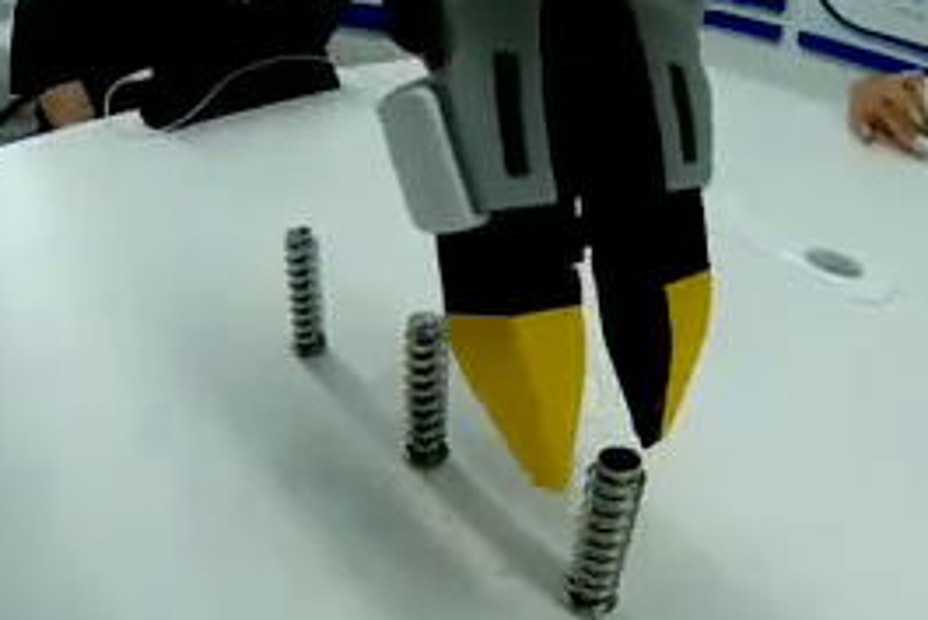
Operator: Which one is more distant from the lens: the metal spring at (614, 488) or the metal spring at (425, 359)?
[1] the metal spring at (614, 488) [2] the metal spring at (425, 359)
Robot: [2] the metal spring at (425, 359)
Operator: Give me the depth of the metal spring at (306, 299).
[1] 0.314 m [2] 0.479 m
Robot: [1] 0.314 m
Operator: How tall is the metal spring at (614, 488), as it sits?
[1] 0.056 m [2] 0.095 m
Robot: [1] 0.056 m
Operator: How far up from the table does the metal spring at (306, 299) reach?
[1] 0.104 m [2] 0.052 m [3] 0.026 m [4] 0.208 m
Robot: [2] 0.052 m
